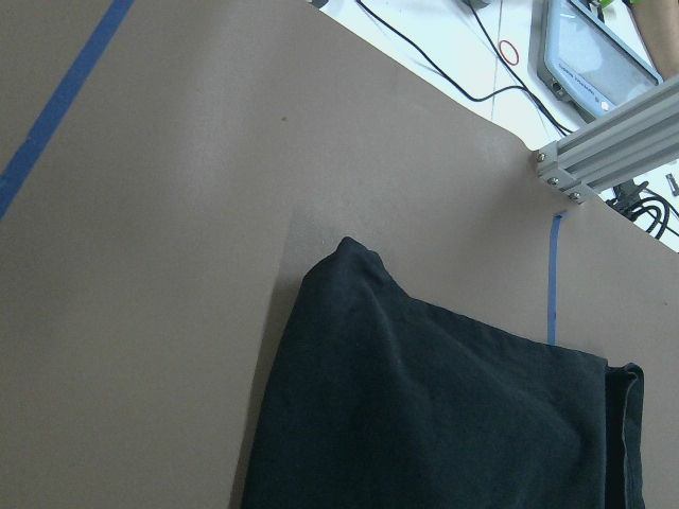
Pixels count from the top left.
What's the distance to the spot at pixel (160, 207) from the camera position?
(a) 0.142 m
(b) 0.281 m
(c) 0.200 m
b

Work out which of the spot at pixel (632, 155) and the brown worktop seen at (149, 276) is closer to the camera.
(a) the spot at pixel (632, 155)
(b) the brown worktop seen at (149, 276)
b

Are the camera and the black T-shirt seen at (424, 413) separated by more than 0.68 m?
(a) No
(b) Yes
a

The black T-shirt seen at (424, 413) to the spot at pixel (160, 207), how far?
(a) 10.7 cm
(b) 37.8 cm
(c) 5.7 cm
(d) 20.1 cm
d

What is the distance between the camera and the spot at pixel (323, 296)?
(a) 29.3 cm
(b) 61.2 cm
a

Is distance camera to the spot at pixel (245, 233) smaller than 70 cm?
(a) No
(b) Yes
b

